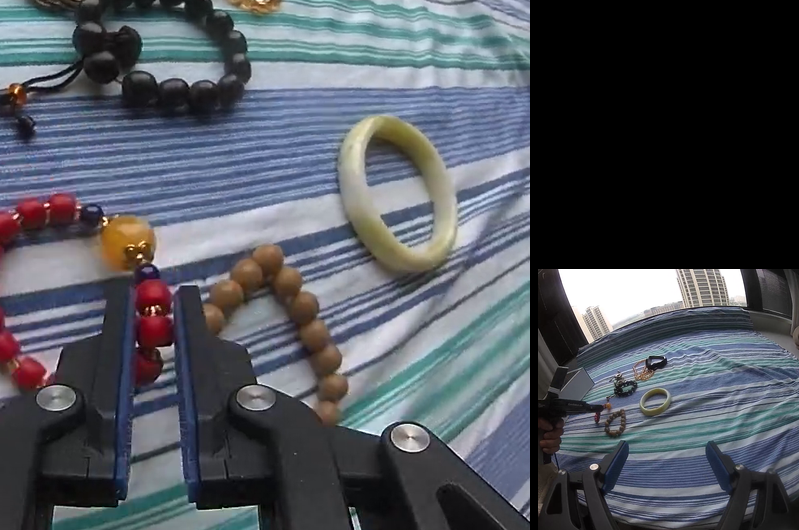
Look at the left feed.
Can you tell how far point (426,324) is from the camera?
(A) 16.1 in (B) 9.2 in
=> B
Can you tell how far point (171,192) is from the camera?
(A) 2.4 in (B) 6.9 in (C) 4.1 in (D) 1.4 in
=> B
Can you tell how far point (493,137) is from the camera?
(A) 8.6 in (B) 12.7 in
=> B
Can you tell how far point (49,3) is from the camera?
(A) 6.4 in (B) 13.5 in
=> A
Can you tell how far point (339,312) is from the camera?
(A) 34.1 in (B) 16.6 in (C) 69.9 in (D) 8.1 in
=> D
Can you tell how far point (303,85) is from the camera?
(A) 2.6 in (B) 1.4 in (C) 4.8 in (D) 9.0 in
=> D
